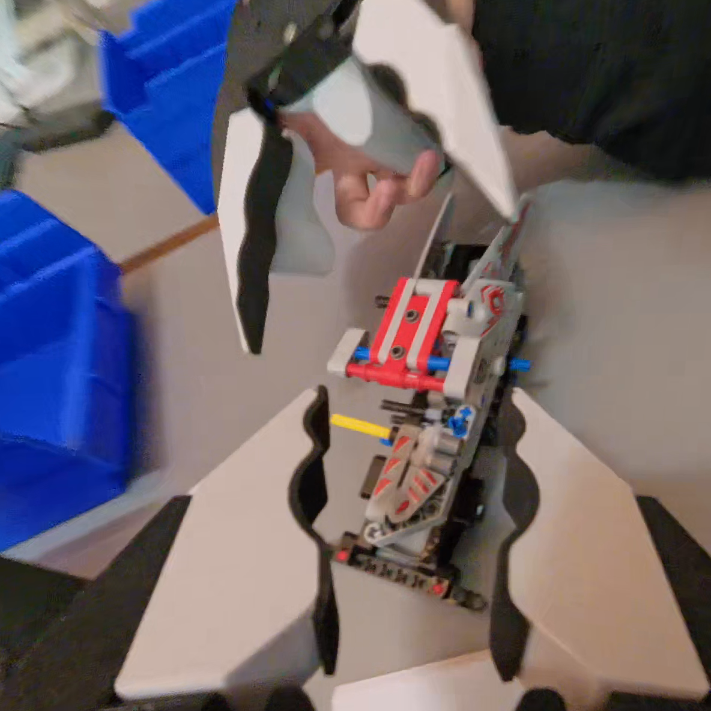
nearer the camera, the spot at column 140, row 222 or the spot at column 358, row 357: the spot at column 358, row 357
camera-to-yellow axle at column 359, row 424 distance: 20.4 centimeters
camera range to the spot at column 293, row 30: 21.6 centimeters
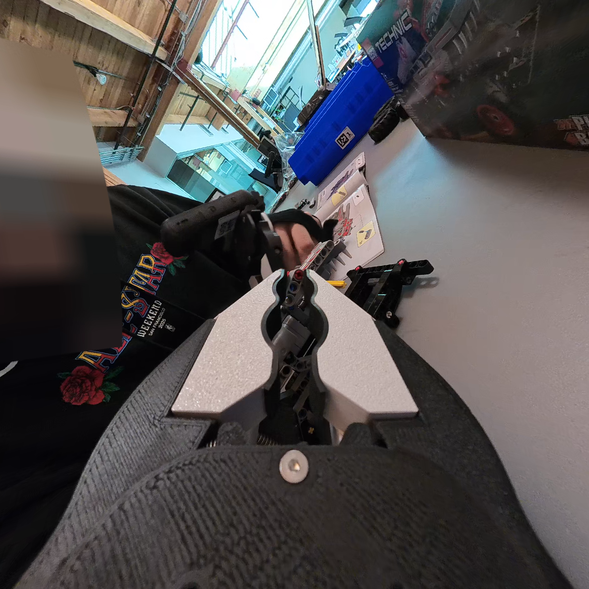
nearer the camera, the spot at column 205, row 234 or the instruction booklet at column 353, row 217: the spot at column 205, row 234
camera-to-spot at column 60, row 28 distance: 277.5 centimeters
camera range to the spot at column 483, row 328: 13.3 centimeters
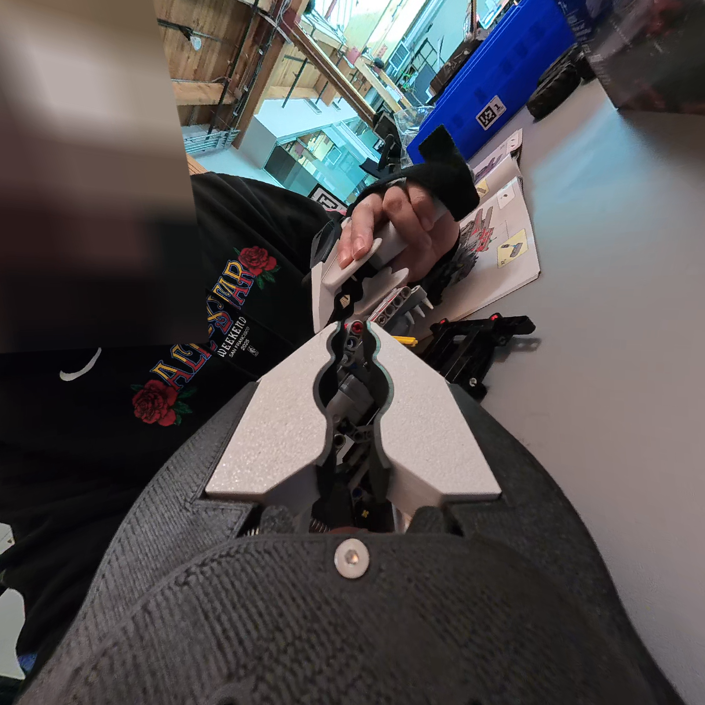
nearer the camera, the tabletop at column 591, row 305 or the spot at column 182, row 482: the spot at column 182, row 482
camera-to-spot at column 691, row 657 distance: 7.1 centimeters
camera range to the spot at column 524, row 660: 4.0 centimeters
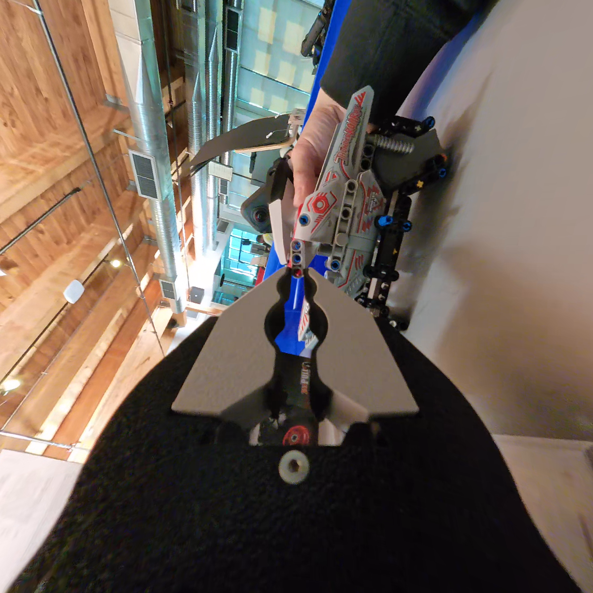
nearer the camera, the lego model at column 349, row 205 or the spot at column 393, row 74: the lego model at column 349, row 205
camera-to-spot at column 80, row 409 distance: 445.0 centimeters
camera range to the spot at column 73, row 464: 38.1 centimeters
